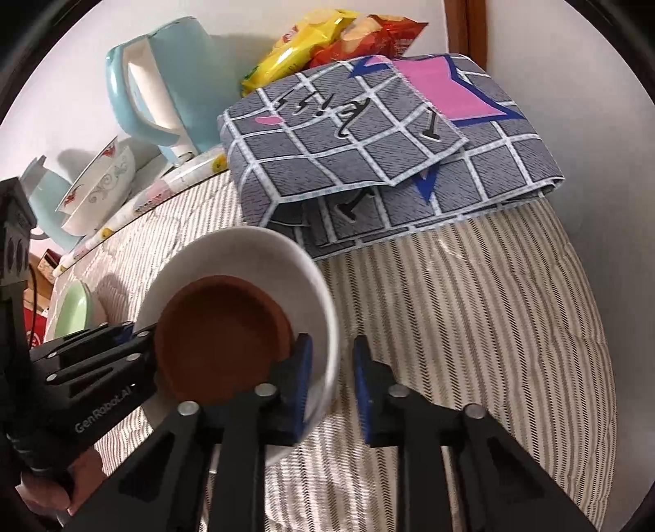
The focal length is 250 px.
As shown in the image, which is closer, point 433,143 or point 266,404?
point 266,404

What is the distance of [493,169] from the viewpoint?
147 millimetres

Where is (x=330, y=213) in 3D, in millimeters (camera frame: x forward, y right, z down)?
(171, -1, -45)

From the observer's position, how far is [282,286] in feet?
0.430

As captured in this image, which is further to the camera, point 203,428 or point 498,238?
point 498,238

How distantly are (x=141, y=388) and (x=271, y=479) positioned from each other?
9.6 cm

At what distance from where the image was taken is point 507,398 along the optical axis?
11.1 centimetres

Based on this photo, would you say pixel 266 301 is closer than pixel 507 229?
Yes

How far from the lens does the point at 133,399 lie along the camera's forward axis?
7.8cm

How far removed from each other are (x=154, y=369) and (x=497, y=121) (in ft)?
0.945

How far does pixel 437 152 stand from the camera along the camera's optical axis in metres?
0.153

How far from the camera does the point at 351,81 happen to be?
0.544 ft

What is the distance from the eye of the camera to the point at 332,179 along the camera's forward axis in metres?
0.143

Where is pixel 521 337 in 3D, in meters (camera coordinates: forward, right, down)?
(0.123, 0.118, 0.037)

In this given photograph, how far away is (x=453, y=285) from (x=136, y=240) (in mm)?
351

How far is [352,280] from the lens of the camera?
0.164 m

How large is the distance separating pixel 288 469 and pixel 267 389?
92 millimetres

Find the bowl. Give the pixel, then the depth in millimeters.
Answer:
(254, 254), 131 millimeters
